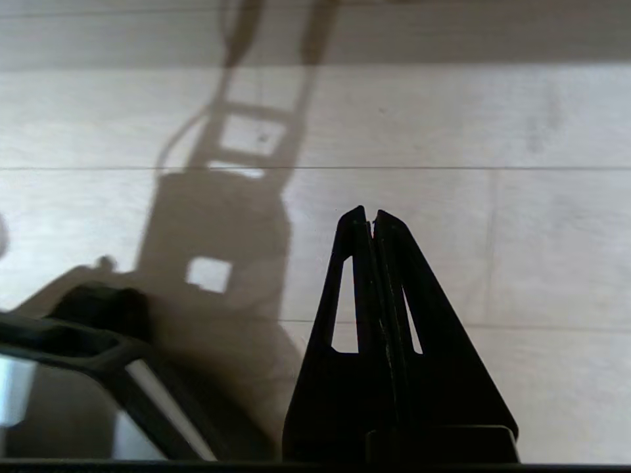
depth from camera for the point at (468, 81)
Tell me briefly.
The distance between the lens and the point at (468, 81) is 19.4 in.

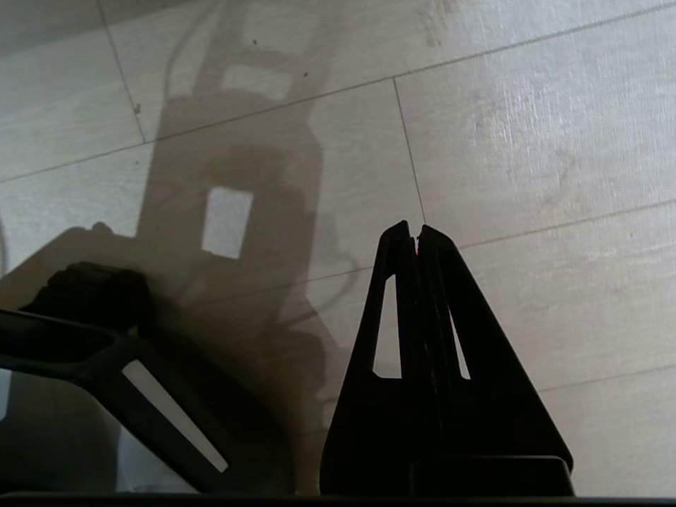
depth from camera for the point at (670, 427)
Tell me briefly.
The distance between the lens and the point at (670, 427) is 20.2 in.

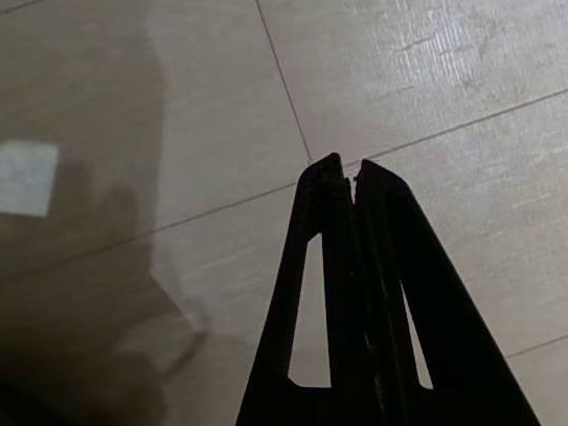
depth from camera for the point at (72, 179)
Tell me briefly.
The distance between the lens and the point at (72, 179) is 21.1 in.

